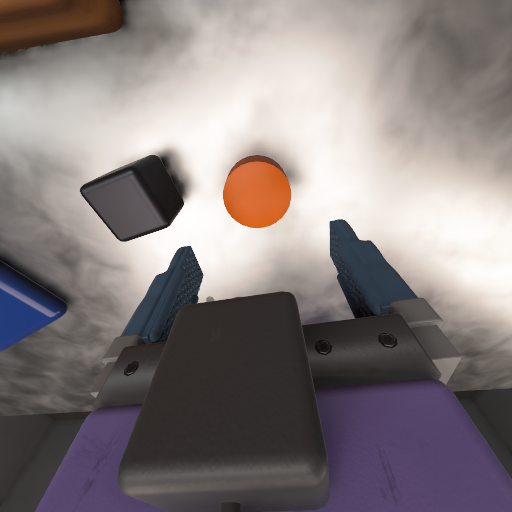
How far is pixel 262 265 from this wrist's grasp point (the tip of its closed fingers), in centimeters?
10.0

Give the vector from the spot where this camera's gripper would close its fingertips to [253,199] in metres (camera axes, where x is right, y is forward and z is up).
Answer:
(-0.006, 0.018, 0.041)

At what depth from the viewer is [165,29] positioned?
0.146 meters

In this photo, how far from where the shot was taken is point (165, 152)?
7.41 inches

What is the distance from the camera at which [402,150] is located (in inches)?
7.37

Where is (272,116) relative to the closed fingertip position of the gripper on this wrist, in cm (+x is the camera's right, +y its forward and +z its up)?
(0.9, 1.5, 10.5)

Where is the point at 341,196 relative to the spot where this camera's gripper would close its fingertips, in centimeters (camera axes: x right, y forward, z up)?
(7.7, 5.2, 5.2)

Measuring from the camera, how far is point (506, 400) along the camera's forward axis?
182.4 centimetres

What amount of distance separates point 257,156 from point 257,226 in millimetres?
57

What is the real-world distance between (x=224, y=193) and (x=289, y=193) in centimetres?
5.2

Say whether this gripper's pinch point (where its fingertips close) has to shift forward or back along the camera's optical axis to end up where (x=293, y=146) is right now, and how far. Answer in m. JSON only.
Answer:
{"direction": "forward", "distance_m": 0.027}

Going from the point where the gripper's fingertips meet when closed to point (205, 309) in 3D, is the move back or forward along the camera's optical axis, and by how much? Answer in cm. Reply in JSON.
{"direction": "back", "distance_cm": 10.2}

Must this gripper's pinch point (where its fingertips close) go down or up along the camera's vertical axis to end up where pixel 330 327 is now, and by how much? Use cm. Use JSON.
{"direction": "down", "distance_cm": 2.6}

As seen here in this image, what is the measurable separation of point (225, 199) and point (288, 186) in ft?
0.170

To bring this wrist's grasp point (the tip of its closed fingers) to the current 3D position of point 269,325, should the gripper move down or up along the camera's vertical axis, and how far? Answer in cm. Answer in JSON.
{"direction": "down", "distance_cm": 1.9}

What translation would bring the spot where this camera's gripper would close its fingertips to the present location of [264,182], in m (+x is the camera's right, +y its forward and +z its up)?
(0.003, 0.011, 0.052)

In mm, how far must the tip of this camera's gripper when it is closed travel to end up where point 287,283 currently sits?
126

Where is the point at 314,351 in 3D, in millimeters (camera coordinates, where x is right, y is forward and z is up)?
(17, 64, -28)

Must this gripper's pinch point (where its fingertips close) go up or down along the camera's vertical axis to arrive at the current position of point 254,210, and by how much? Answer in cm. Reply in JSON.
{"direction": "up", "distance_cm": 3.3}

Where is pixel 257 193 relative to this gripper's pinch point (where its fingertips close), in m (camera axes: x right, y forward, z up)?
(-0.003, 0.015, 0.045)
